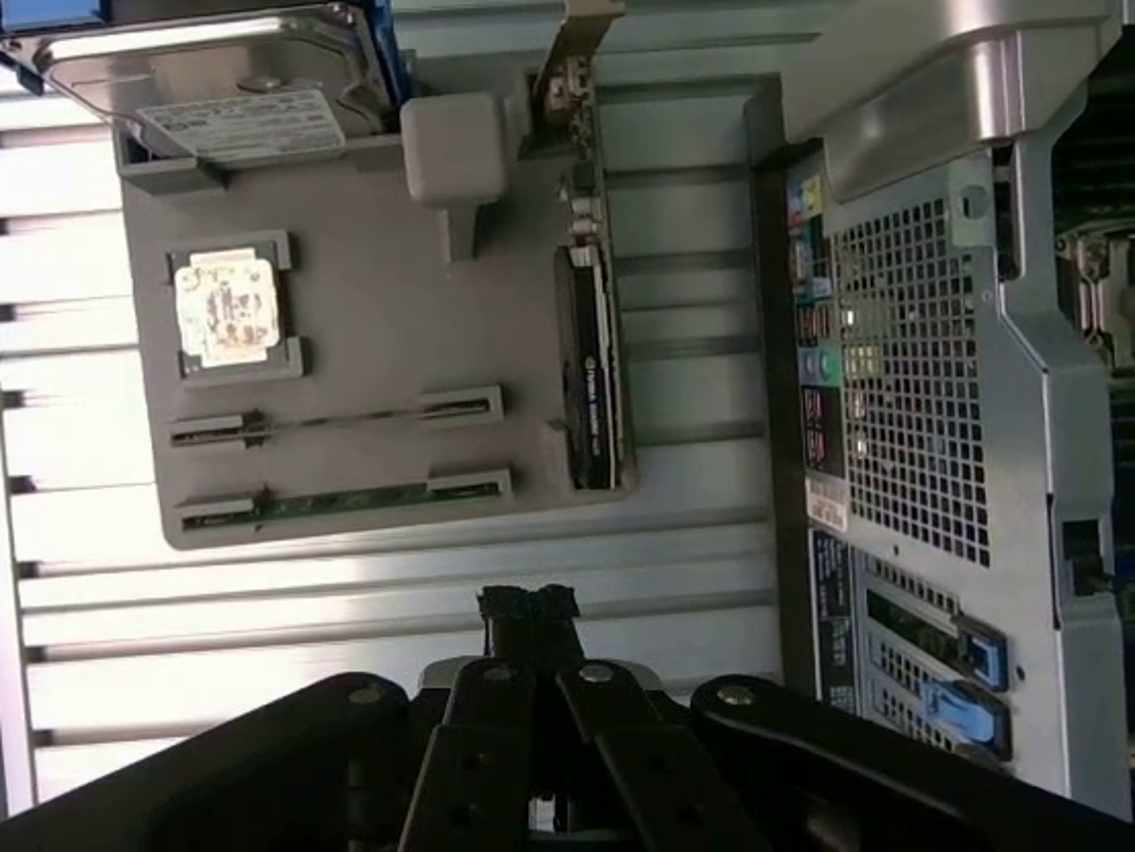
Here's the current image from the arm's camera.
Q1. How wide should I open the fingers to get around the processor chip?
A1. about 1.8 inches

